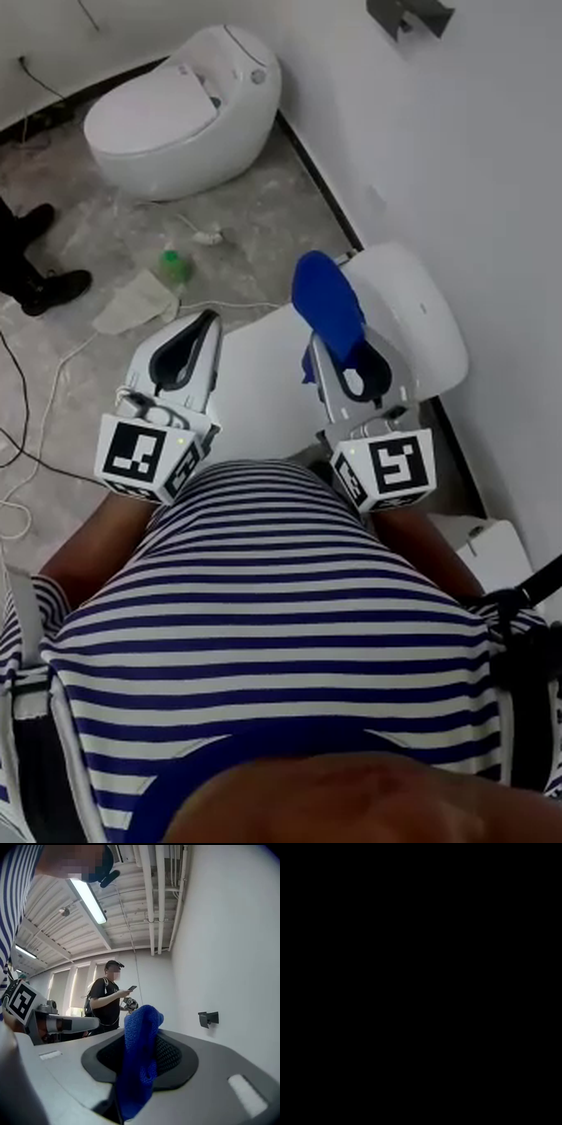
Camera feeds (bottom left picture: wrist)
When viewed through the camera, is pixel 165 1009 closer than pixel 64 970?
Yes

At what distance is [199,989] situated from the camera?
84.6 cm

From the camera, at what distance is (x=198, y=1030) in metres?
0.80

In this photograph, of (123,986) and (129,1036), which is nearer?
(129,1036)

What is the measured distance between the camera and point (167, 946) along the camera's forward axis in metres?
2.11

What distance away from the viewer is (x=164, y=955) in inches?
83.77

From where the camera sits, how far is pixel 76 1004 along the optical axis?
2340 mm

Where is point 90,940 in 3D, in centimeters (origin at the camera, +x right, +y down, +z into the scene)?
(-146.8, -130.3, 203.5)

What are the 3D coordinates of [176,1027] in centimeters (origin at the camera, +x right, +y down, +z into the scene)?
(74.0, 86.6, 147.0)

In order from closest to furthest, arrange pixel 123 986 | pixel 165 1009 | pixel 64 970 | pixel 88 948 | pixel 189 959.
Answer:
pixel 189 959 < pixel 165 1009 < pixel 123 986 < pixel 88 948 < pixel 64 970

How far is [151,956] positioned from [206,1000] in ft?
5.91

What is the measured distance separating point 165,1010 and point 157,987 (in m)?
0.54

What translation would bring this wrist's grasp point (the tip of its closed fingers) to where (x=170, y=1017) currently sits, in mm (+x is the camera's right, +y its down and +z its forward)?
(632, 611, 1481)

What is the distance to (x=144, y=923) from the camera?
1.69 m

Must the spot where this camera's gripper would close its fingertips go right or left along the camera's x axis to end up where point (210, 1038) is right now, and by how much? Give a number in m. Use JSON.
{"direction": "right", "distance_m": 0.678}

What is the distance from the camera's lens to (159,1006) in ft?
5.68

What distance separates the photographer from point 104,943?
1.98 m

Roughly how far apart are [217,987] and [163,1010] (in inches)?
49.61

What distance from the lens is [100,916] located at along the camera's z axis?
46.37 inches

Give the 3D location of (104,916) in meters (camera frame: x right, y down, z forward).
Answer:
(-0.660, -1.265, 1.209)

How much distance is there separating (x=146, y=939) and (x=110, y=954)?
46.84 inches

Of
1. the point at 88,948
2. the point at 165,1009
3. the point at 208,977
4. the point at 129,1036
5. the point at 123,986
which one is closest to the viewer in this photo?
the point at 129,1036

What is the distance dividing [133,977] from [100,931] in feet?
4.63

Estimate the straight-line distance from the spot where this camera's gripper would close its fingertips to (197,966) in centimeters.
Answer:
106.4

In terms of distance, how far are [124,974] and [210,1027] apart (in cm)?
201.0

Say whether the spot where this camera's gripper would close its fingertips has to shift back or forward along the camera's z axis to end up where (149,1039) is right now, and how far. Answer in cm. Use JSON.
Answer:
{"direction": "back", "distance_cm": 2.6}

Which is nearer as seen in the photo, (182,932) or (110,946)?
(182,932)
